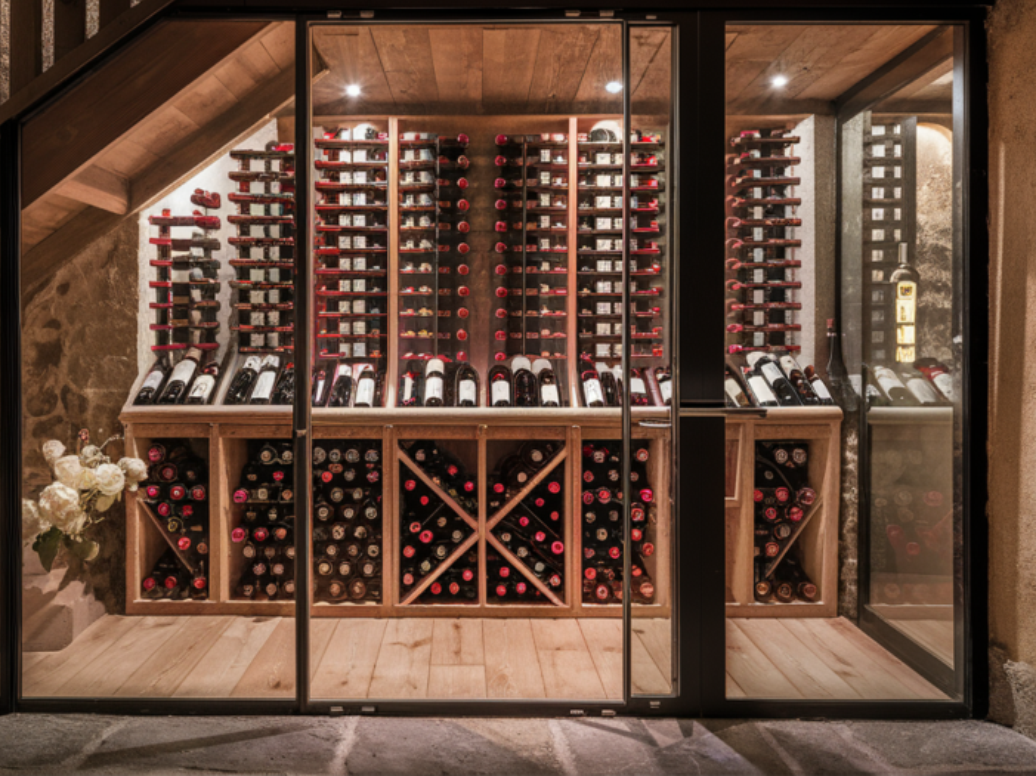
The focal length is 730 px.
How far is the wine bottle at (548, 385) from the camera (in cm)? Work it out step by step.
Opposite edges: (542, 357), (551, 407)
True size ~ 23.8 cm
Size in the image = sqrt((551 - 542)**2 + (407 - 357)**2) = 51 px
Depth = focal length * true size / size in the image = 730 * 23.8 / 51 = 340.7 cm
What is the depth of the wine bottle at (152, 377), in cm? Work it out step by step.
Opposite edges: (165, 353), (140, 404)
True size ~ 26.9 cm
Size in the image = sqrt((165 - 140)**2 + (404 - 353)**2) = 57 px
Depth = focal length * true size / size in the image = 730 * 26.9 / 57 = 344.5 cm
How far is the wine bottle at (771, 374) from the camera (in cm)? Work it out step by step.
Opposite edges: (753, 350), (791, 406)
True size ~ 27.3 cm
Size in the image = sqrt((791 - 753)**2 + (406 - 350)**2) = 68 px
Depth = focal length * true size / size in the image = 730 * 27.3 / 68 = 293.1 cm
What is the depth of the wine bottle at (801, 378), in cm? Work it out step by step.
Opposite edges: (782, 352), (813, 404)
True size ~ 24.9 cm
Size in the image = sqrt((813 - 782)**2 + (404 - 352)**2) = 61 px
Depth = focal length * true size / size in the image = 730 * 24.9 / 61 = 298.0 cm
